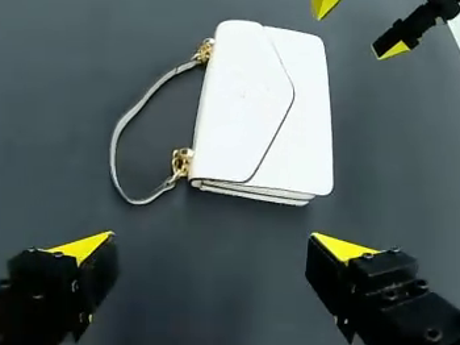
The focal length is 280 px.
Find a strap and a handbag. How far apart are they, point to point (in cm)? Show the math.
Strap: pixel (180, 158), depth ≈ 29.0 cm
Handbag: pixel (262, 125), depth ≈ 26.6 cm
Difference across the image ≈ 8.7 cm
Depth difference = 29.0 − 26.6 = 2.4 cm
Distance = √(difference across the image² + depth difference²) = √(8.7² + 2.4²) = 9.0 cm
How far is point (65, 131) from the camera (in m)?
0.297
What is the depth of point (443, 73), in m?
0.454
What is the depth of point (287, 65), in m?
0.300
